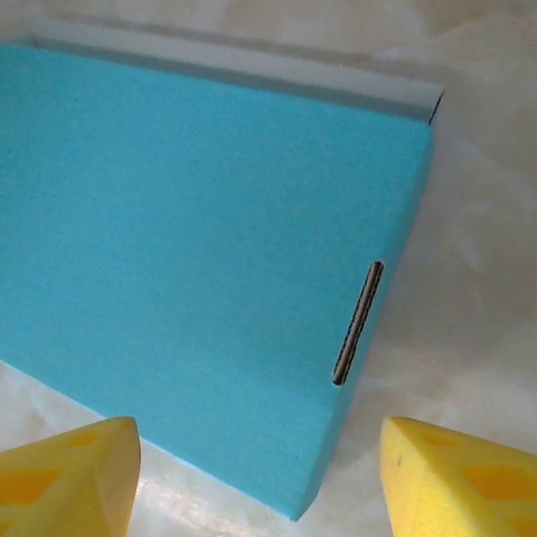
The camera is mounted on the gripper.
The lateral correction needed for the teal box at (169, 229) is to the left.
For the fingertips to be even with the teal box, the arm must advance 80 millimeters.
